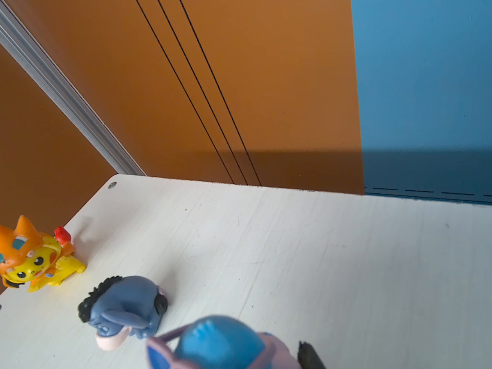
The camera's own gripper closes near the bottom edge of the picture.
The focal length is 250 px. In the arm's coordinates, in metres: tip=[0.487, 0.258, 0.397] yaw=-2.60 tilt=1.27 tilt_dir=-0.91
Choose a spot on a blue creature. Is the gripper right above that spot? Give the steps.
Blue creature: at (223, 365)
Where the gripper would land: (244, 356)
Offset right in the picture: about 0.006 m, ignoring height (the point only appears left of the landing spot because of the viewpoint)
Offset up in the picture: about -0.011 m
Picture right, in the arm's axes = (cos(yaw), sin(yaw)) = (cos(-2.60), sin(-2.60)) = (-0.857, -0.516)
Picture up, in the arm's axes = (-sin(yaw), cos(yaw)) = (0.516, -0.857)
Move = offset right * picture right + offset up * picture up = 0.006 * (-0.857, -0.516) + (-0.011) * (0.516, -0.857) = (-0.011, 0.006) m
New position = tip + move = (0.487, 0.258) + (-0.011, 0.006) = (0.476, 0.264) m
Length of the move = sqrt((-0.011)^2 + 0.006^2) = 0.013 m
Lined up (within 0.02 m)? 0.013 < 0.02, so yes
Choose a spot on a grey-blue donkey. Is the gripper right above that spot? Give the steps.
Grey-blue donkey: at (125, 306)
Where the gripper would land: (244, 356)
Offset right in the picture: about -0.077 m
Offset up in the picture: about 0.037 m
Picture right, in the arm's axes = (cos(yaw), sin(yaw)) = (cos(-2.60), sin(-2.60)) = (-0.857, -0.516)
Picture up, in the arm's axes = (-sin(yaw), cos(yaw)) = (0.516, -0.857)
Move = offset right * picture right + offset up * picture up = -0.077 * (-0.857, -0.516) + 0.037 * (0.516, -0.857) = (0.085, 0.008) m
New position = tip + move = (0.487, 0.258) + (0.085, 0.008) = (0.572, 0.266) m
Length of the move = sqrt(0.085^2 + 0.008^2) = 0.085 m
Lined up (within 0.02 m)? 0.085 >= 0.02, so no
